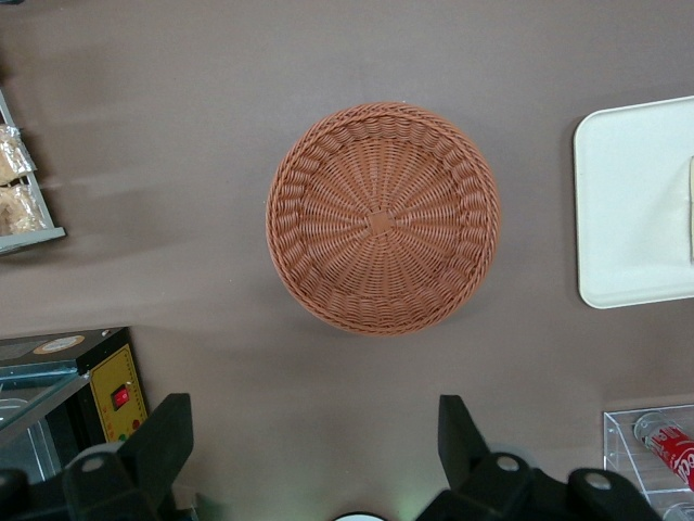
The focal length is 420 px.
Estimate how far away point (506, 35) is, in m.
0.52
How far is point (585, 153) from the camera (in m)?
0.55
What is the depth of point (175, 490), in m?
0.69
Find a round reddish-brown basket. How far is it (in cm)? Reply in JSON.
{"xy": [384, 200], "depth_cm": 56.4}
